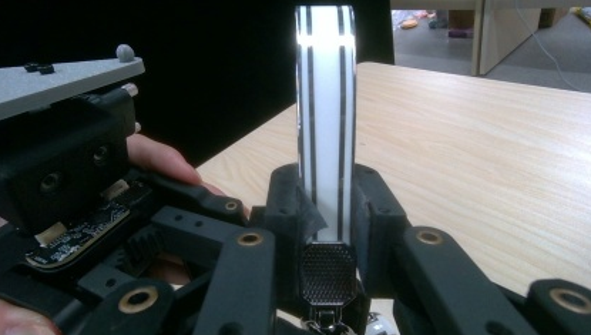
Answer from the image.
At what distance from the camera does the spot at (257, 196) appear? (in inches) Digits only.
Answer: 15
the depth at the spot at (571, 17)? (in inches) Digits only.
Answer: 74
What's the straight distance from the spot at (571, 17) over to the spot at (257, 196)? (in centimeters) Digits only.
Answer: 248
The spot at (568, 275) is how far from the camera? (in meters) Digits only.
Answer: 0.22
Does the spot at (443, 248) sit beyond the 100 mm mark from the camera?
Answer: no
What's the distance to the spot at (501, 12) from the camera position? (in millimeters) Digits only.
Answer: 1523
